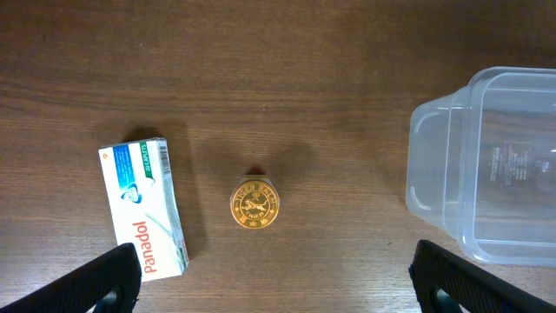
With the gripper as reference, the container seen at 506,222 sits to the right.
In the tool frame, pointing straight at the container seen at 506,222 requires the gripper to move down.
